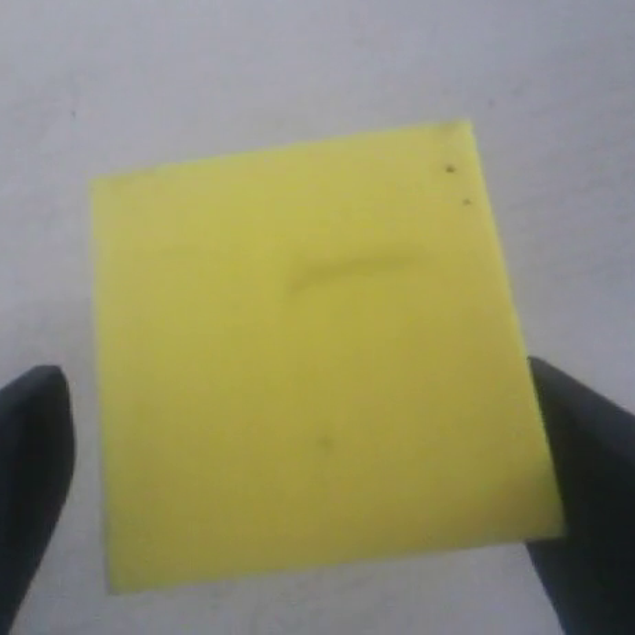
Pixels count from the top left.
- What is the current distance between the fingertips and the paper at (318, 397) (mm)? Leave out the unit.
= 28
